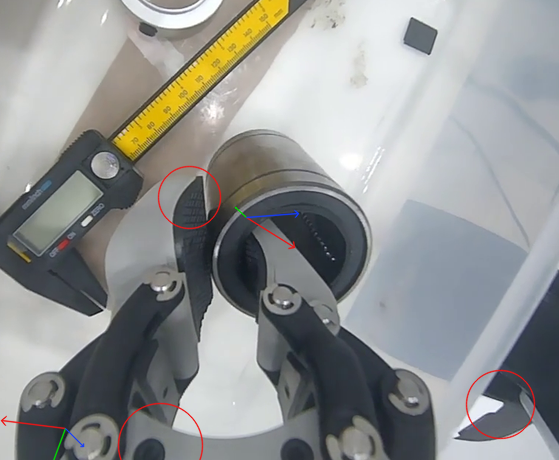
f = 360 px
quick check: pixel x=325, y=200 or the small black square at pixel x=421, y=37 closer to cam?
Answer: pixel x=325, y=200
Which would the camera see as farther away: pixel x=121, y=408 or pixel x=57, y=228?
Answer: pixel x=57, y=228
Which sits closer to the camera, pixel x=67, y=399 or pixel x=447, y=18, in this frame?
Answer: pixel x=67, y=399
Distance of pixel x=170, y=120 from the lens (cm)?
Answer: 15.0 cm
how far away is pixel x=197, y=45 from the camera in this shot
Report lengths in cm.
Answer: 15.0 cm
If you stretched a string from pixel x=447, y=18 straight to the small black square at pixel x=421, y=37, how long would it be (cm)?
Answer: 2.0 cm
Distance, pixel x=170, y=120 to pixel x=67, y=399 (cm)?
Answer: 11.7 cm
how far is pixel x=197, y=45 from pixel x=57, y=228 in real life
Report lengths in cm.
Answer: 10.3 cm
